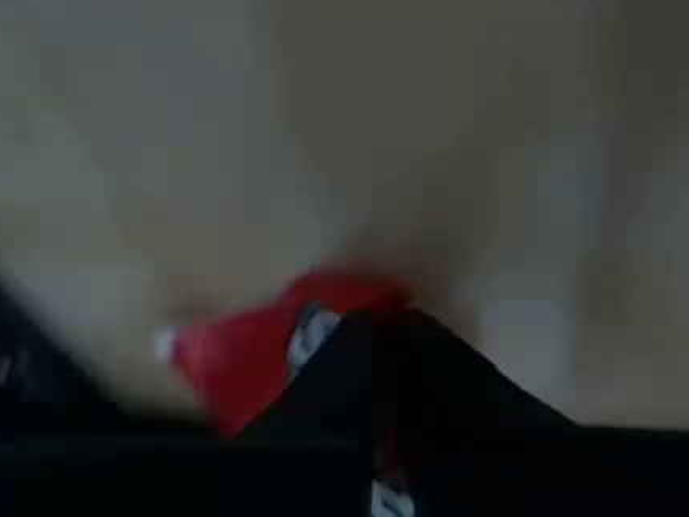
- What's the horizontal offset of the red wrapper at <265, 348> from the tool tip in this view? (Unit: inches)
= left 1.0
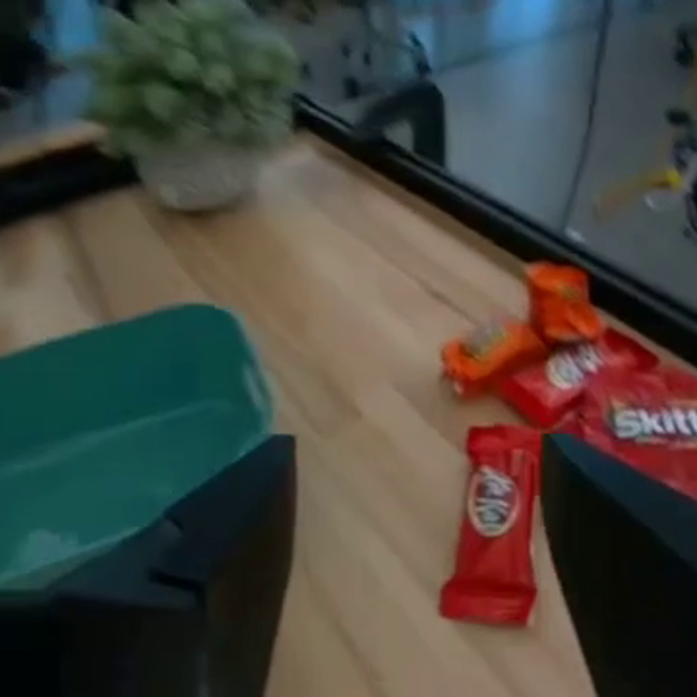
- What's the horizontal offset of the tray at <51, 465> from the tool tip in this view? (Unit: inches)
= left 6.2
